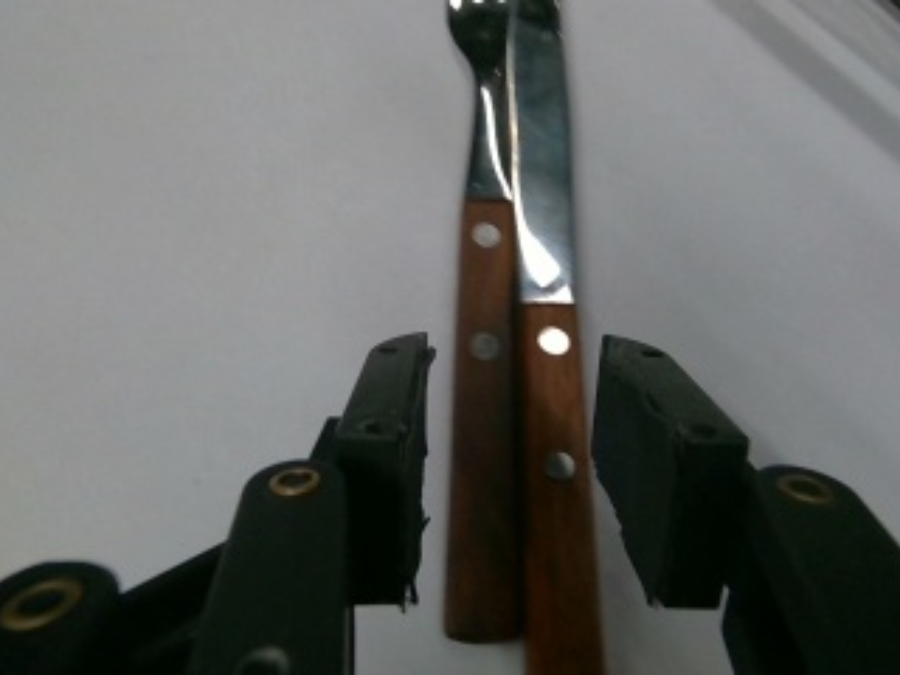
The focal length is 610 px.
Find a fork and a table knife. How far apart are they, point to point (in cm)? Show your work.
Fork: pixel (485, 423), depth ≈ 13.7 cm
Table knife: pixel (547, 423), depth ≈ 13.6 cm
Gap in the image plane ≈ 1.4 cm
Depth gap = 13.7 - 13.6 = 0.1 cm
Distance = √(gap in the image plane² + depth gap²) = √(1.4² + 0.1²) = 1.4 cm
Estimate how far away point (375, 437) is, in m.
0.073
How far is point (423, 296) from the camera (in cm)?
14.9
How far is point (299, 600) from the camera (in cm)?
5.2
